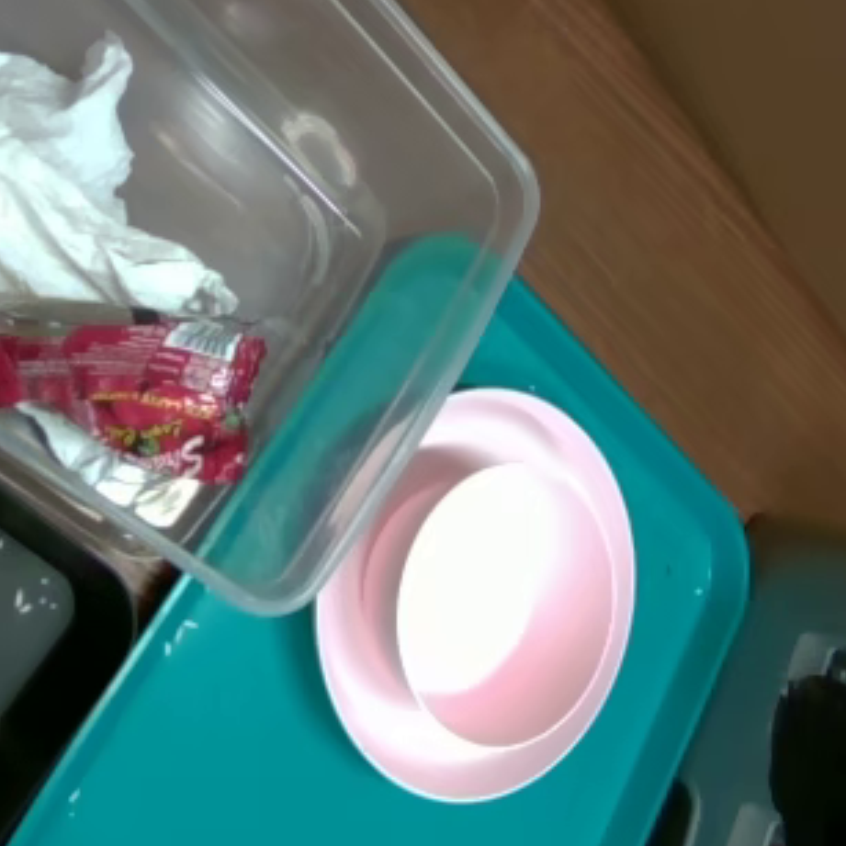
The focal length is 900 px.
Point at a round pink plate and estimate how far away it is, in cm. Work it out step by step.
Position in the image: (497, 428)
Edges: (380, 773), (593, 448)
Span in pixels = sqrt((593 - 380)^2 + (773 - 448)^2) = 389 px
Physical span ≈ 18.5 cm
Depth = focal length * physical span / span in pixels = 900 * 18.5 / 389 = 42.8 cm
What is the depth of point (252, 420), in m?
0.37
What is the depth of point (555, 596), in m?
0.45
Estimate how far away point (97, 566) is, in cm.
33.3
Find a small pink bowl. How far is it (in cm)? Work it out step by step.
Position in the image: (502, 599)
Edges: (505, 464), (505, 745)
Span in pixels = 745 - 464 = 281 px
Physical span ≈ 13.1 cm
Depth = focal length * physical span / span in pixels = 900 * 13.1 / 281 = 42.0 cm
